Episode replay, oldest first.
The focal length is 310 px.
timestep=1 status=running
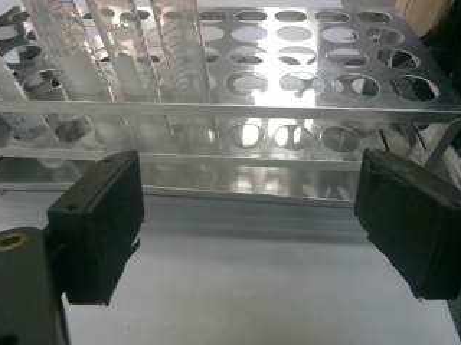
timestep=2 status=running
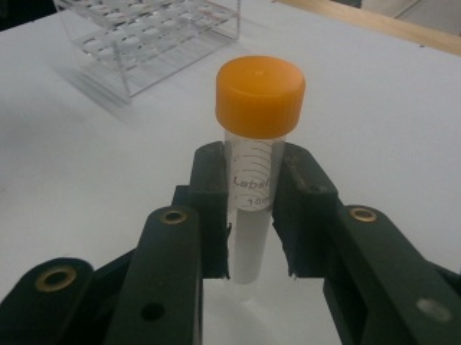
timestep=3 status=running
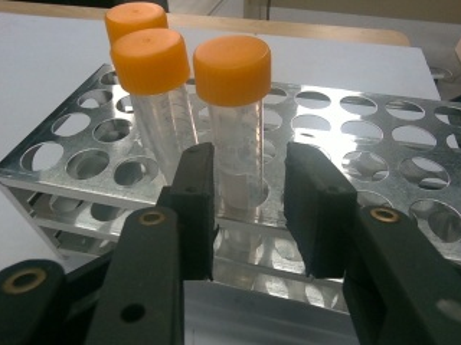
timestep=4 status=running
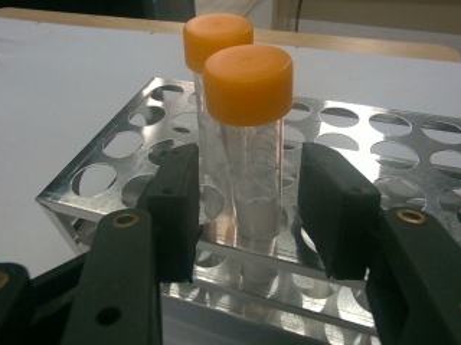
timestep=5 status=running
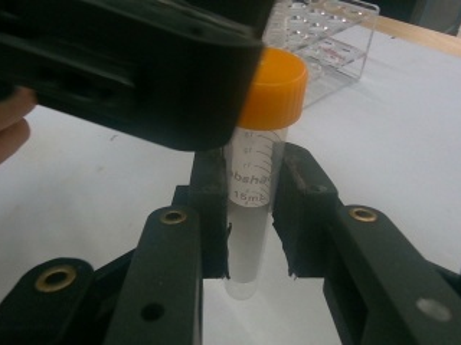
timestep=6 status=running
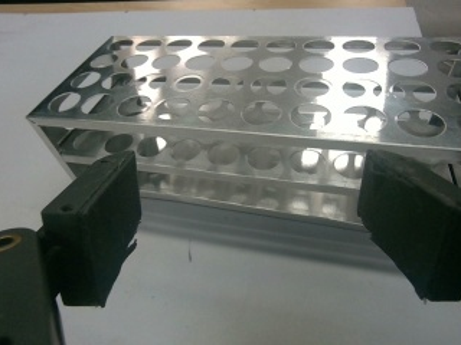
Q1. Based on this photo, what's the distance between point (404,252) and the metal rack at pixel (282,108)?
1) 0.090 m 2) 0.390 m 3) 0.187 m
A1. 1

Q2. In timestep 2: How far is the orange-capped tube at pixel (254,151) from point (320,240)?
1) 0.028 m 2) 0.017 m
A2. 1

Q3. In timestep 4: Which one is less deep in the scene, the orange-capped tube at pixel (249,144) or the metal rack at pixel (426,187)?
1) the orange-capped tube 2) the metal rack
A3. 1

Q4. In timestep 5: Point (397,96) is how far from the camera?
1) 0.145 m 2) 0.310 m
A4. 2

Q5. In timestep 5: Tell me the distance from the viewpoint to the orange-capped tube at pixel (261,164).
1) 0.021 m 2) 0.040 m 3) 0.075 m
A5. 3

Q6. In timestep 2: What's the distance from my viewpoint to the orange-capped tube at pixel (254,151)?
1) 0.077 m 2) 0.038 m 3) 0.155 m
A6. 1

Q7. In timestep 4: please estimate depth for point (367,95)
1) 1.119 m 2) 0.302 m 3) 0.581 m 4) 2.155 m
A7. 2

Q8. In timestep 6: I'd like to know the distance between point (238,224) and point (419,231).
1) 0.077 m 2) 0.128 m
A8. 2

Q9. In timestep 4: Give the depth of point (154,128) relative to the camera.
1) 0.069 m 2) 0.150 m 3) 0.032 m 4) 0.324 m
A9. 2

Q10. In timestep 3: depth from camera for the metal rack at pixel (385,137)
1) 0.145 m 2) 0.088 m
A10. 1

